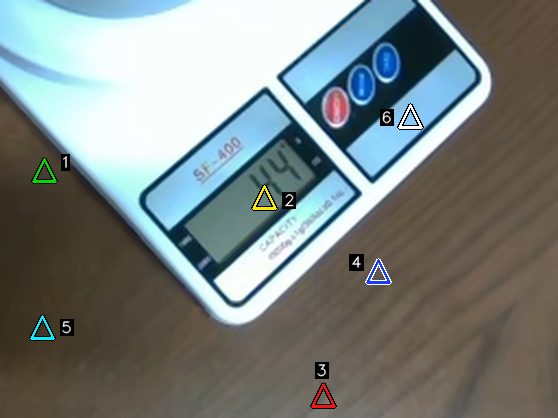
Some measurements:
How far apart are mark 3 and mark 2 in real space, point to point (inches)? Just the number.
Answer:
3.1
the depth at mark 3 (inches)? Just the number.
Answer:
10.7
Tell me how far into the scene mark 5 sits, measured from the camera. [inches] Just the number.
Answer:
10.1
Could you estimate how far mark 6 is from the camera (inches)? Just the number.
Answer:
11.5
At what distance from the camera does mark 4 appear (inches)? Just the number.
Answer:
11.4
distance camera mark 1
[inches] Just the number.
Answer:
10.8
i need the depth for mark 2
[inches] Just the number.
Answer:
10.6
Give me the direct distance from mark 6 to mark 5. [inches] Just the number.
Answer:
6.5
